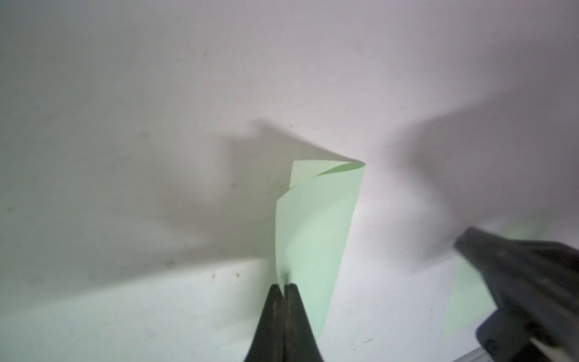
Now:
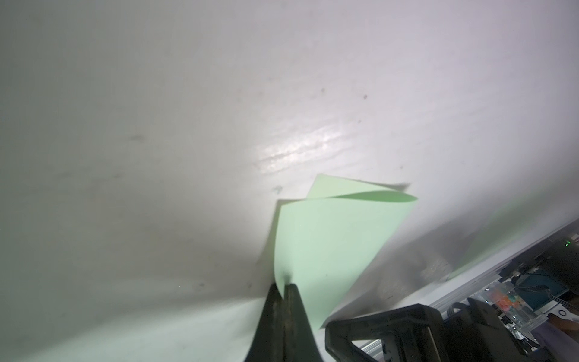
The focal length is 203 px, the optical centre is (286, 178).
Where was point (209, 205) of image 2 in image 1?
[185, 189]
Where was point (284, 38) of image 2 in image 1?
[234, 86]
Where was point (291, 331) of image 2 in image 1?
on the gripper
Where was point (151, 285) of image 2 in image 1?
[134, 253]
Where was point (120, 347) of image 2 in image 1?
[96, 318]
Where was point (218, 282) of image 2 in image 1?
[187, 266]
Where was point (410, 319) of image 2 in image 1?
moved
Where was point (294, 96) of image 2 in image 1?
[242, 118]
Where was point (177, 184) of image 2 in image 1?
[165, 168]
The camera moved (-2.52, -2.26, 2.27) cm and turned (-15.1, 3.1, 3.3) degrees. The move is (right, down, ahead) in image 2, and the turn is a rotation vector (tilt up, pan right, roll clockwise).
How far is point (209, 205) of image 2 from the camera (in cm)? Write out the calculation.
In image 1: (185, 189)
Lens distortion: small
Corrected for the turn = (185, 189) rotated by (15.1, -3.1, -3.3) degrees = (168, 141)
Shift in y = 141 - 205 = -64 px
Pixels from centre = 141 - 178 = -37 px
Depth = (focal length × move down - pixels from centre × move ahead) / shift = (203 × (-2.26) - (-37) × 2.27) / (-64) = (-458.78 - (-83.99)) / (-64) = -374.79 / (-64) = 5.9 cm
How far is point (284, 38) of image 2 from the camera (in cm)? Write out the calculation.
In image 1: (234, 86)
Lens distortion: small, but non-square pixels can throw off triangulation
Estimated depth ≈ 4.2 cm
